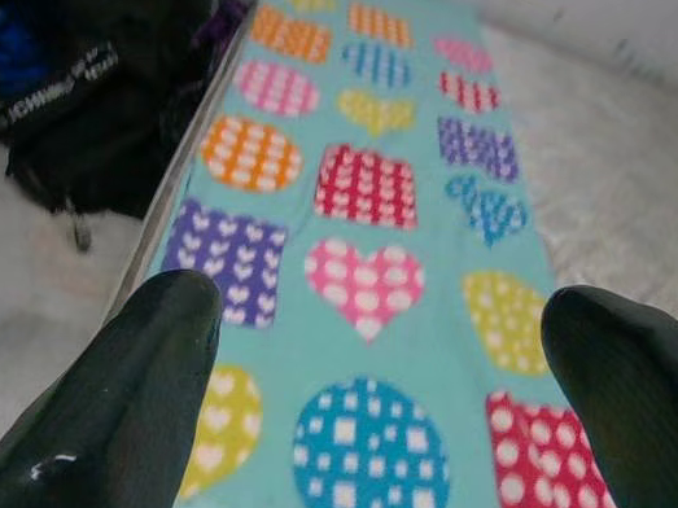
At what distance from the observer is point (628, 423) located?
0.075 m

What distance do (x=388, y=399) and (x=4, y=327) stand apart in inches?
27.49

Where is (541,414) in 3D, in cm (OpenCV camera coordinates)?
(19.4, 15.4, 49.6)

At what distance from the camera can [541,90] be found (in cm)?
108.9

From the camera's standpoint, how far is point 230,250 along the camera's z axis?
52.0 centimetres

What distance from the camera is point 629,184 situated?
0.910 m

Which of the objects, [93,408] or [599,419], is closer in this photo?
[93,408]

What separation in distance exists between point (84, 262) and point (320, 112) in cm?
52.5

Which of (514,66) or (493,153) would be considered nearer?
(493,153)

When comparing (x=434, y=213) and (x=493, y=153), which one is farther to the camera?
(x=493, y=153)

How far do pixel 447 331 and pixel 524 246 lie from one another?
0.218m

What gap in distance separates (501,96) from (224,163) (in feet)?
2.036

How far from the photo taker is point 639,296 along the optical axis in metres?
0.688

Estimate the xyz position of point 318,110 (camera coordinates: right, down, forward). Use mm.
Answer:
(-29, -204, 754)

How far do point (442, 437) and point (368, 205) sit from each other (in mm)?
295

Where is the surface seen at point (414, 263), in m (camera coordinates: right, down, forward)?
(0.084, 0.011, 0.585)

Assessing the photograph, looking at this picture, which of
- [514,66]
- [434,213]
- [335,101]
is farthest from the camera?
[514,66]

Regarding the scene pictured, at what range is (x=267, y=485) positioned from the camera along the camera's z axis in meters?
0.376

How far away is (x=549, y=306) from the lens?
0.334 feet

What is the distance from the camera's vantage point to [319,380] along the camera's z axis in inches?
17.62

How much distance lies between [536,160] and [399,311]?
479 mm

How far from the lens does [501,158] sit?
825 millimetres

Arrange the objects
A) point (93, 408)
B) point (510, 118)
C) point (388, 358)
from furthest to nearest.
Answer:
1. point (510, 118)
2. point (388, 358)
3. point (93, 408)
